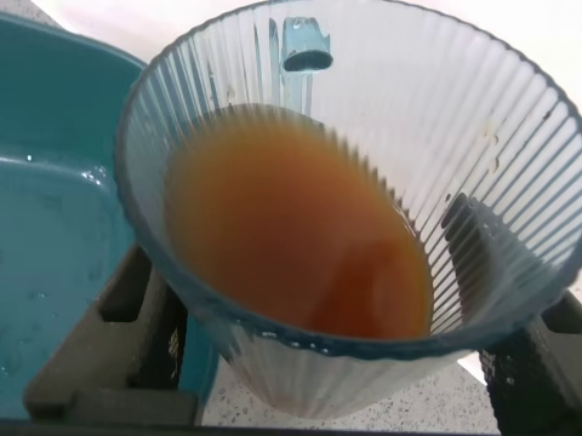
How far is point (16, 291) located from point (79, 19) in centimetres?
19.6

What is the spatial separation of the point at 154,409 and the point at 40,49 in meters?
0.199

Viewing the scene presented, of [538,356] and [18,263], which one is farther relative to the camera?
[18,263]

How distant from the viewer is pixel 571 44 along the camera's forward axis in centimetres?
23.6

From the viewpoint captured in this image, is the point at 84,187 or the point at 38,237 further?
the point at 84,187

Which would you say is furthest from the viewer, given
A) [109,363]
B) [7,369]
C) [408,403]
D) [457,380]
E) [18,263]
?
[457,380]

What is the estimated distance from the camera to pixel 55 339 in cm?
20.9

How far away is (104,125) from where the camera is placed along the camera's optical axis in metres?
0.226

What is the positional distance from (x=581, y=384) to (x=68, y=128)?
25.3 cm

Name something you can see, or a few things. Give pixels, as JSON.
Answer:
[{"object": "liquid", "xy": [295, 230]}, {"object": "cup", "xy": [361, 206]}]

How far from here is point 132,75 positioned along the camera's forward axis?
21.0 cm

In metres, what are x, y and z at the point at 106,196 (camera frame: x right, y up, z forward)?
(-0.118, 0.013, 0.251)

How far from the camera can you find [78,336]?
73 millimetres

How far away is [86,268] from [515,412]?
224mm

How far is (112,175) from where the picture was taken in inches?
9.91

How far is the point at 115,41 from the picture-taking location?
0.285m

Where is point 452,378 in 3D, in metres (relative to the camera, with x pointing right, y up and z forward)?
(0.142, -0.141, 0.343)

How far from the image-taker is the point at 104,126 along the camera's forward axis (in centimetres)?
22.7
